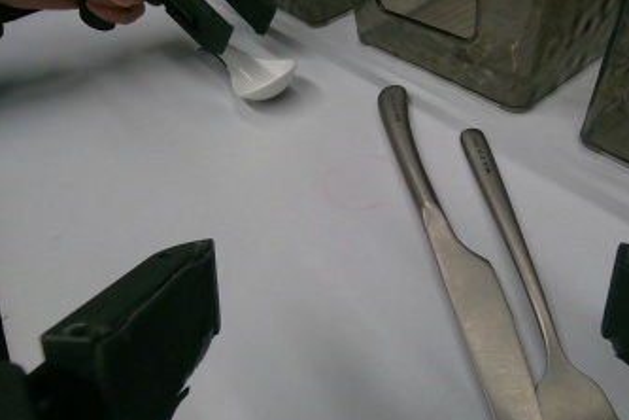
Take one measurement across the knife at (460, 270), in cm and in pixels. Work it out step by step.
True size ≈ 1.9 cm
Opposite edges: (442, 277), (485, 261)
Apparent size = √((485 - 442)² + (277 - 261)²) = 46 px
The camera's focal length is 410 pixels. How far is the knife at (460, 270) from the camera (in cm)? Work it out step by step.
Distance = focal length × true size / apparent size = 410 × 1.9 / 46 = 16.9 cm
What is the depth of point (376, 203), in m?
0.20
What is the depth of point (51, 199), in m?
0.24
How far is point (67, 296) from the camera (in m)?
0.19
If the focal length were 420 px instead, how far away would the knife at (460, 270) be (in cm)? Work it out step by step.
Distance = focal length × true size / apparent size = 420 × 1.9 / 46 = 17.3 cm
